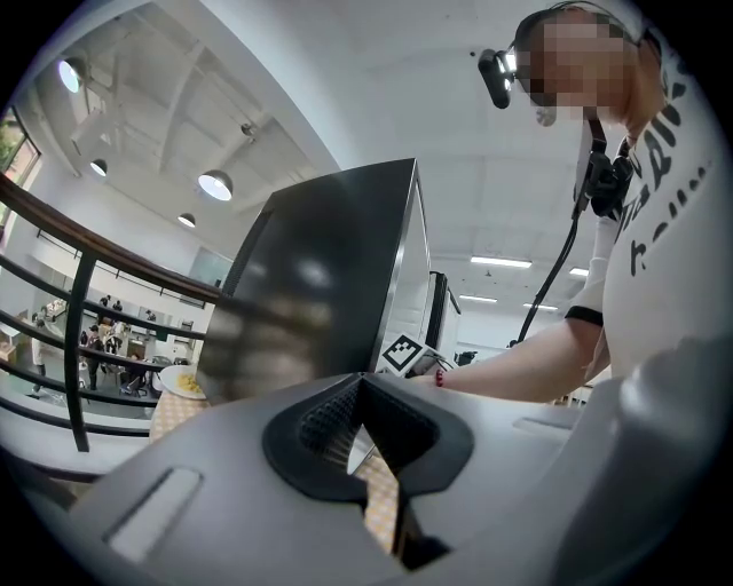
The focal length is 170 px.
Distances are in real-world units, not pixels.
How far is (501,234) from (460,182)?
1.581m

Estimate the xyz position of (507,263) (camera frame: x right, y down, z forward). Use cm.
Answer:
(364.1, -72.5, 362.6)

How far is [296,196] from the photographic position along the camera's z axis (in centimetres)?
29.1

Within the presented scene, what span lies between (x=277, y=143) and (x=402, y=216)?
319.6 cm

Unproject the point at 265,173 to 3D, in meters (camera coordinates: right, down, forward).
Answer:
(-1.823, -2.185, 2.534)

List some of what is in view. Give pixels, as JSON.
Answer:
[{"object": "railing", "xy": [73, 333]}]

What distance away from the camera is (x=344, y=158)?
1.236 m

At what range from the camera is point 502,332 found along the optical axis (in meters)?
4.724

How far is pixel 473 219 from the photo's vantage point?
9.994 ft

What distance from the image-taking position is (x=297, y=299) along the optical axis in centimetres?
19.6

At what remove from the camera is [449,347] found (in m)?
0.655

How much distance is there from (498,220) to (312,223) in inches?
158.05

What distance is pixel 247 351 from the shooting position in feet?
0.653

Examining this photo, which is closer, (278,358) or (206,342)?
(278,358)

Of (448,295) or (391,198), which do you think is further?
(448,295)

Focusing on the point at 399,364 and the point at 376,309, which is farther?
the point at 399,364

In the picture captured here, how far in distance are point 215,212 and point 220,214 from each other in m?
0.110

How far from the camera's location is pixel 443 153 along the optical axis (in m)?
2.085
